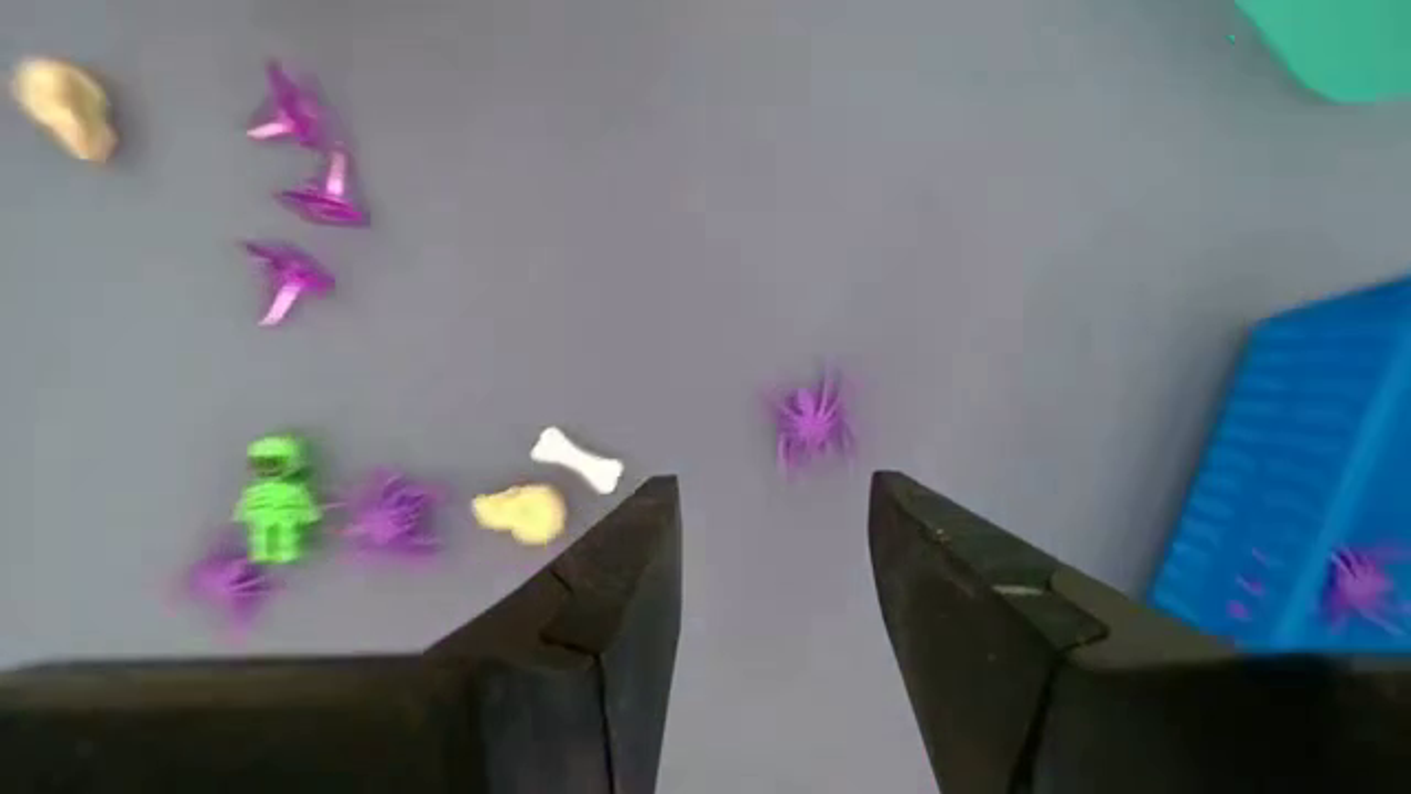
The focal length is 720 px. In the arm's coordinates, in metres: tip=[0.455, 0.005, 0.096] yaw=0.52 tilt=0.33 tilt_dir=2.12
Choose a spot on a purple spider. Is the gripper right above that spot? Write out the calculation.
Purple spider: pixel (810, 415)
Where the gripper would land: (749, 450)
Offset right in the image ~ 0.016 m
Offset up in the image ~ 0.010 m
Image right, in the arm's axes = (cos(yaw), sin(yaw)) = (cos(0.52), sin(0.52)) = (0.868, 0.497)
Image up, in the arm's axes = (-sin(yaw), cos(yaw)) = (-0.497, 0.868)
Move = offset right * image right + offset up * image up = 0.016 * (0.868, 0.497) + 0.010 * (-0.497, 0.868) = (0.009, 0.017) m
Target = tip + move = (0.455, 0.005) + (0.009, 0.017) = (0.464, 0.022) m
Distance to move = sqrt(0.009**2 + 0.017**2) = 0.019 m
Lined up (within 0.02 m)? 0.019 < 0.02, so yes
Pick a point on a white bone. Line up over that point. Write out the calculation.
White bone: pixel (556, 451)
Where the gripper would land: (749, 450)
Offset right in the image ~ -0.054 m
Offset up in the image ~ 0.001 m
Image right, in the arm's axes = (cos(yaw), sin(yaw)) = (cos(0.52), sin(0.52)) = (0.868, 0.497)
Image up, in the arm's axes = (-sin(yaw), cos(yaw)) = (-0.497, 0.868)
Move = offset right * image right + offset up * image up = -0.054 * (0.868, 0.497) + 0.001 * (-0.497, 0.868) = (-0.047, -0.026) m
Target = tip + move = (0.455, 0.005) + (-0.047, -0.026) = (0.408, -0.021) m
Distance to move = sqrt((-0.047)**2 + (-0.026)**2) = 0.054 m
Lined up before the move (within 0.02 m)? 0.054 >= 0.02, so no
